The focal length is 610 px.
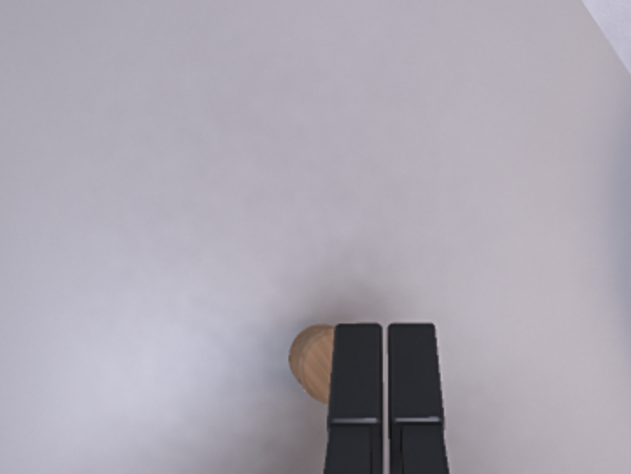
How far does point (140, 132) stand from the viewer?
8.21 inches

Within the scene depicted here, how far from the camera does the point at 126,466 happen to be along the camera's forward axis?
0.198 meters

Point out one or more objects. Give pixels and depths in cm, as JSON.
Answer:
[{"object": "cylinder", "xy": [313, 361], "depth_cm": 17.5}]

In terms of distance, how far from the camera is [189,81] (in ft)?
0.696

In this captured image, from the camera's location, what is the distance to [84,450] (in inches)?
7.77

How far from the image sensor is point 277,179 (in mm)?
213

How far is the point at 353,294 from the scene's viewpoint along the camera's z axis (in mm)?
212

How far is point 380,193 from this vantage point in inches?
8.55
